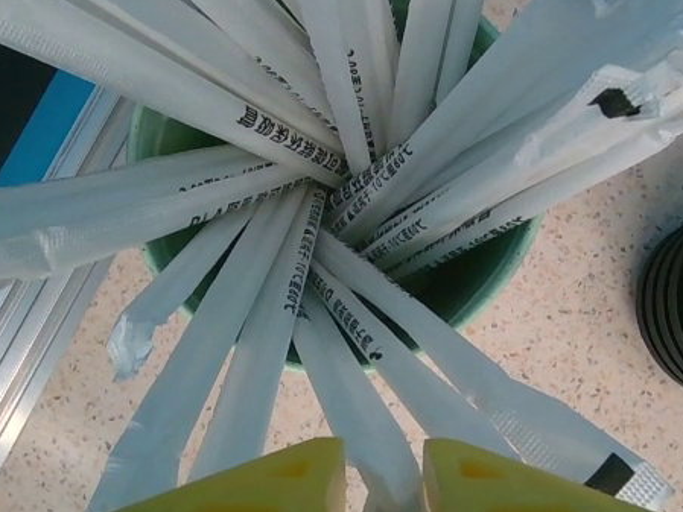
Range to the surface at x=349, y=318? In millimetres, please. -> approximately 156 mm
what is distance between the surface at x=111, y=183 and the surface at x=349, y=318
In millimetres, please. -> approximately 66 mm
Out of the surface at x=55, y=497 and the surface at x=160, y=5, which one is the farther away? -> the surface at x=55, y=497
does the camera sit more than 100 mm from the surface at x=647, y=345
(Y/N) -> Y
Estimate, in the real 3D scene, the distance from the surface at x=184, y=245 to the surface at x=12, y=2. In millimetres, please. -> approximately 70 mm
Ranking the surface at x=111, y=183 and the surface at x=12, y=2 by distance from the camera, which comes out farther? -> the surface at x=111, y=183
